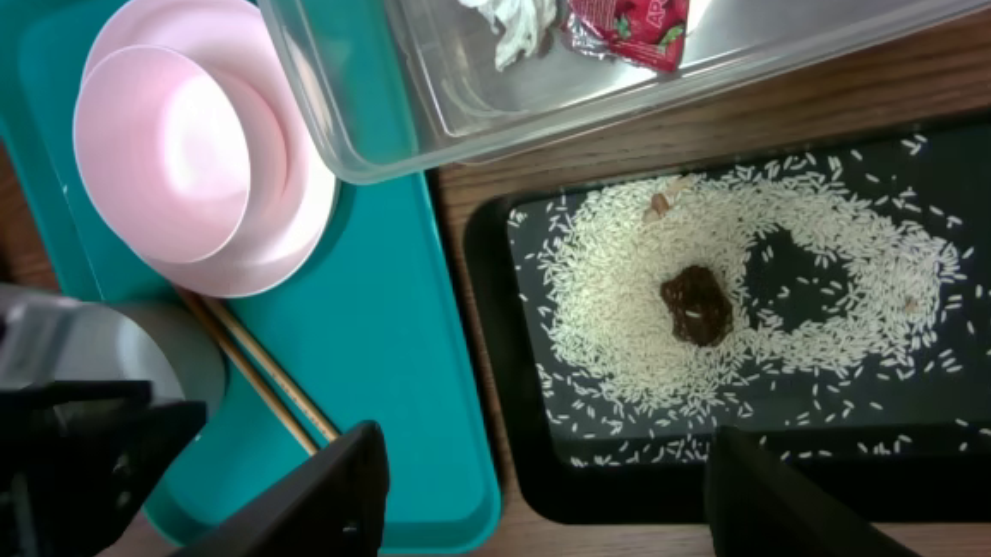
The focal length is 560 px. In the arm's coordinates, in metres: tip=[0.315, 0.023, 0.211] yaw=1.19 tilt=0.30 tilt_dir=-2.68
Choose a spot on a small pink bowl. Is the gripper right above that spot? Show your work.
Small pink bowl: at (168, 124)
Spot straight below the gripper: (636, 226)
Offset right in the image ≈ -0.296 m
Offset up in the image ≈ 0.052 m
Image right, in the arm's axes = (cos(yaw), sin(yaw)) = (cos(1.19), sin(1.19)) = (0.372, 0.928)
Image up, in the arm's axes = (-sin(yaw), cos(yaw)) = (-0.928, 0.372)
Move = offset right · image right + offset up · image up = -0.296 · (0.372, 0.928) + 0.052 · (-0.928, 0.372) = (-0.158, -0.255) m
Target = tip + move = (0.315, 0.023) + (-0.158, -0.255) = (0.157, -0.232) m
Distance to move = √((-0.158)² + (-0.255)²) = 0.300 m
Lined up (within 0.02 m)? 0.300 ≥ 0.02, so no
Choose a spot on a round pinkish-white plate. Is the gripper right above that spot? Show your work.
Round pinkish-white plate: at (192, 19)
Spot straight below the gripper: (636, 226)
Offset right in the image ≈ -0.265 m
Offset up in the image ≈ 0.113 m
Image right, in the arm's axes = (cos(yaw), sin(yaw)) = (cos(1.19), sin(1.19)) = (0.372, 0.928)
Image up, in the arm's axes = (-sin(yaw), cos(yaw)) = (-0.928, 0.372)
Move = offset right · image right + offset up · image up = -0.265 · (0.372, 0.928) + 0.113 · (-0.928, 0.372) = (-0.203, -0.204) m
Target = tip + move = (0.315, 0.023) + (-0.203, -0.204) = (0.112, -0.181) m
Distance to move = √((-0.203)² + (-0.204)²) = 0.288 m
Lined up (within 0.02 m)? 0.288 ≥ 0.02, so no
